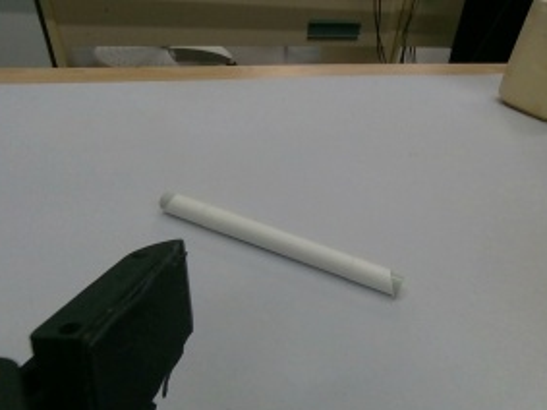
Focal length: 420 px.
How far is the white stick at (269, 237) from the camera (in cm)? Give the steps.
True size: about 14.4 cm
Opposite edges: (161, 198), (399, 285)
Apparent size = sqrt((399 - 161)^2 + (285 - 198)^2) = 253 px
Distance from the camera = focal length * true size / apparent size = 420 * 14.4 / 253 = 23.9 cm
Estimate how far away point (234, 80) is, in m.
0.426
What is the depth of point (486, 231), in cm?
28.2
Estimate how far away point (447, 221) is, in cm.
28.3
